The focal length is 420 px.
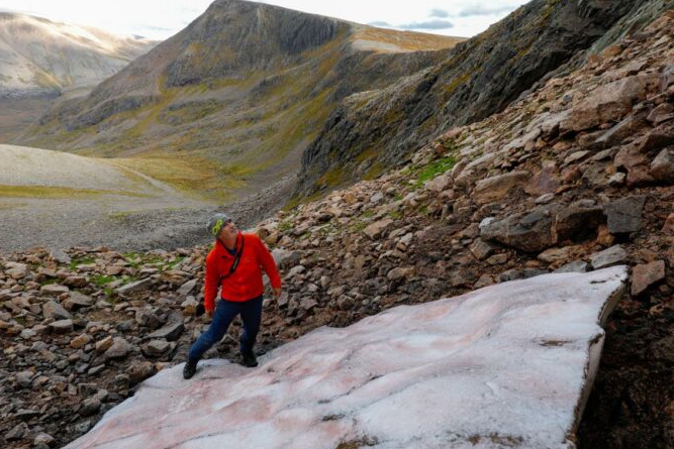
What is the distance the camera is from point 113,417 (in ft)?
23.0

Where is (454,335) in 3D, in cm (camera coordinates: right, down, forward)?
(158, 150, 569)

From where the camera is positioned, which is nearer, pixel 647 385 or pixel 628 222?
pixel 647 385

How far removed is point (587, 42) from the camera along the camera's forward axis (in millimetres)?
24656

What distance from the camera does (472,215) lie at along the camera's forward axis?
995 centimetres

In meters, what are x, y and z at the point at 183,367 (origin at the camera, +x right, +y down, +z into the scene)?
(-2.97, 2.77, 8.16)

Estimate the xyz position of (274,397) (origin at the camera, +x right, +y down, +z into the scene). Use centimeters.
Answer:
(-85, 233, 572)

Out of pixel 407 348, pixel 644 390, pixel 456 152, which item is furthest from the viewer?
pixel 456 152

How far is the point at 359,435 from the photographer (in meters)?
3.75

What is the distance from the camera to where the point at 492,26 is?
41341mm

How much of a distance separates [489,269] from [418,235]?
2425 mm

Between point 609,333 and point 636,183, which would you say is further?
point 636,183

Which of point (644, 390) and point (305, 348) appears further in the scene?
point (305, 348)

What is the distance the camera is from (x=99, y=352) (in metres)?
9.20

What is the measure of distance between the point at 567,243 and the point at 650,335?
9.86ft

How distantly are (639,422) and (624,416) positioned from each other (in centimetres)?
12

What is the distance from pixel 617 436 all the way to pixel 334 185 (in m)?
37.5

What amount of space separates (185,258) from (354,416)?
41.6 ft

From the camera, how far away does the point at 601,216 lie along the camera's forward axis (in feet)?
23.8

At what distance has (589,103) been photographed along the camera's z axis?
10165 millimetres

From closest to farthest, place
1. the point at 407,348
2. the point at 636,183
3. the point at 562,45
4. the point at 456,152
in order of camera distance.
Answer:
the point at 407,348 < the point at 636,183 < the point at 456,152 < the point at 562,45

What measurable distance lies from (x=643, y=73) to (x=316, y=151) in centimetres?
4557

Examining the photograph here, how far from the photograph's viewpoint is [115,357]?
901cm
